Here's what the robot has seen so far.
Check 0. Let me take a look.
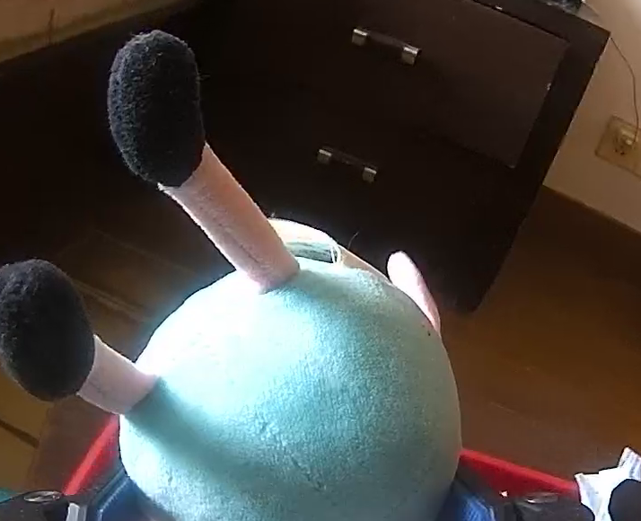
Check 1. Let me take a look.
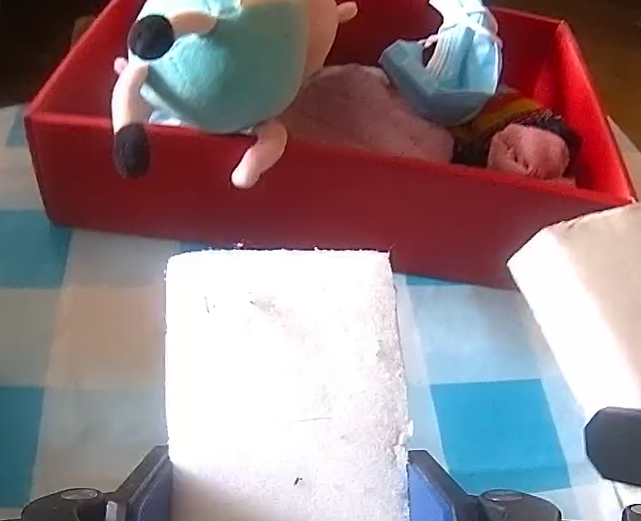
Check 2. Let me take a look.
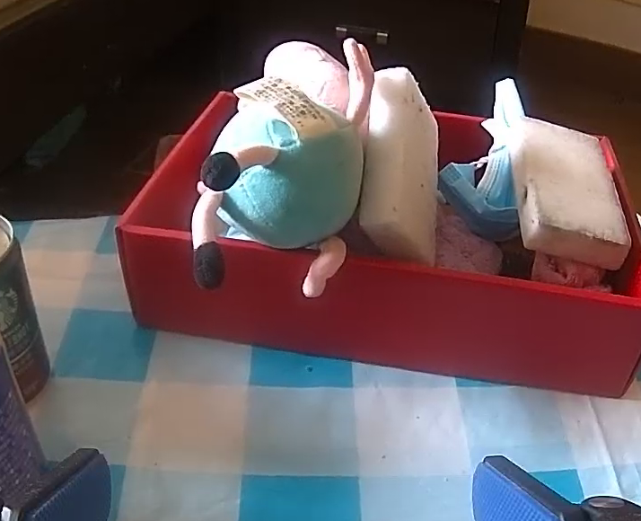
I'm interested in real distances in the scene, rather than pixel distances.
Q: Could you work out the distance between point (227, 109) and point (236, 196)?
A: ~195 mm
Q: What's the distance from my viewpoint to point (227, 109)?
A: ~481 mm
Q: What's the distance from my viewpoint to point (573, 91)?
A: ~1373 mm
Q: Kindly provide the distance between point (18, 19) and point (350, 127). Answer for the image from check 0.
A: ~514 mm
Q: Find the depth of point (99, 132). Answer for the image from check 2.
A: ~1122 mm
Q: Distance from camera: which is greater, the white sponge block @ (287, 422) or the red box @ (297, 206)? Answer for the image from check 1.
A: the red box
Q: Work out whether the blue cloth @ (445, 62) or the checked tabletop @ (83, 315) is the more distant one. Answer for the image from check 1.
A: the blue cloth
